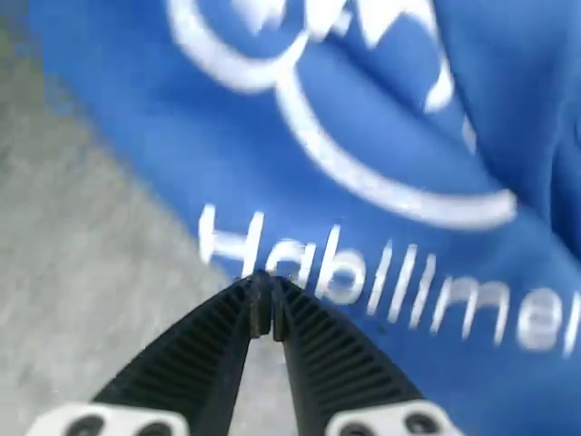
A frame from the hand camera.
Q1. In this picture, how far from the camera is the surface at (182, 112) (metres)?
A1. Around 0.132m.

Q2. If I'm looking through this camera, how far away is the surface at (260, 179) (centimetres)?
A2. The camera is 13.1cm from the surface at (260, 179).

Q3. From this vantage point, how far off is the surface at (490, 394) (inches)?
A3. Its depth is about 5.6in.

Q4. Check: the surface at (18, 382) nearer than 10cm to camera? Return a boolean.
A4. false

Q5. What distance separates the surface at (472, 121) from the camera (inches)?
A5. Somewhere near 5.3in.

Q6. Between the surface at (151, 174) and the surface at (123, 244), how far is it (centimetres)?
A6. I get 2.9cm.

